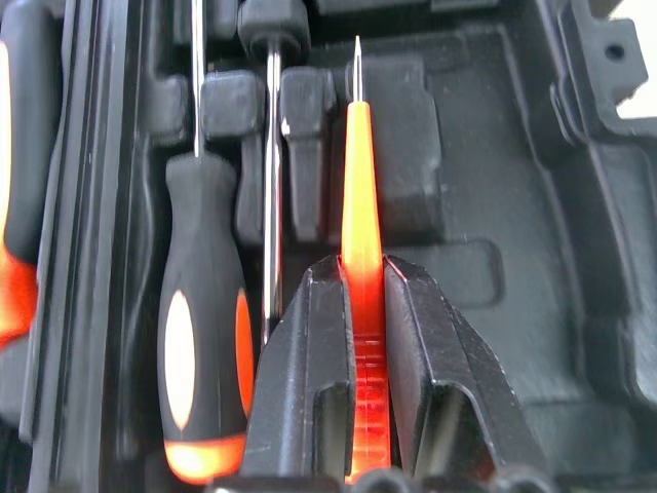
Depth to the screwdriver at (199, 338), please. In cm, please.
Looks like 9.7 centimeters.
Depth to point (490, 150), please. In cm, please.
Looks like 11.9 centimeters.
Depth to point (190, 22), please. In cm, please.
Looks like 12.9 centimeters.
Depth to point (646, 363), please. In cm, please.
Looks like 8.9 centimeters.
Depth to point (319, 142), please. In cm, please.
Looks like 11.1 centimeters.
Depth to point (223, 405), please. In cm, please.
Looks like 9.5 centimeters.
